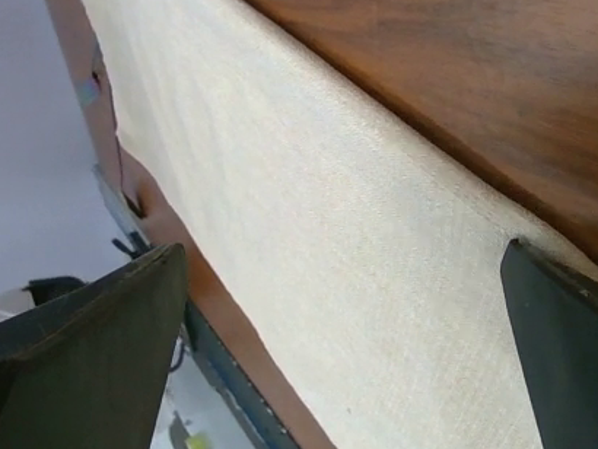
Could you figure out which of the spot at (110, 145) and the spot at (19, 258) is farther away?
the spot at (19, 258)
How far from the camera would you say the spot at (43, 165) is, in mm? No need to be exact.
roughly 890 millimetres
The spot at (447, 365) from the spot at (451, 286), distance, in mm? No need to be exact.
roughly 38 millimetres
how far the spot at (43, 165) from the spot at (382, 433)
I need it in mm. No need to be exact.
roughly 758 millimetres
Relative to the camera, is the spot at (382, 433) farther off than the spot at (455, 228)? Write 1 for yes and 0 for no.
1
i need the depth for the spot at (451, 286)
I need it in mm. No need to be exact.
roughly 187 millimetres
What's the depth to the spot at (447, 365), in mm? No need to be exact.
roughly 210 millimetres
